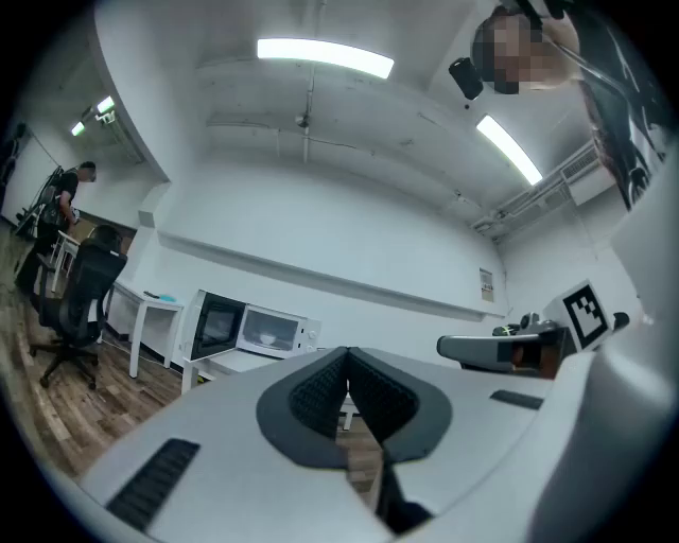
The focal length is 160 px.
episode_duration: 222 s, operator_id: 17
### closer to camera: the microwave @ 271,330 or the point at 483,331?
microwave @ 271,330

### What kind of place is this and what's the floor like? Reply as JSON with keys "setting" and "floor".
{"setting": "indoor workspace with white walls", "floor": "wood-look planks"}

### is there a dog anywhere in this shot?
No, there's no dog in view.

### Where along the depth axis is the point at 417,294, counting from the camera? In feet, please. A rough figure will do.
6

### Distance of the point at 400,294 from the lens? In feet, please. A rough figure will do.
6

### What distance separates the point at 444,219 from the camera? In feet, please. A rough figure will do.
8

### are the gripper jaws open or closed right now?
The jaws look closed, with their tips meeting.

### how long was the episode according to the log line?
222 s

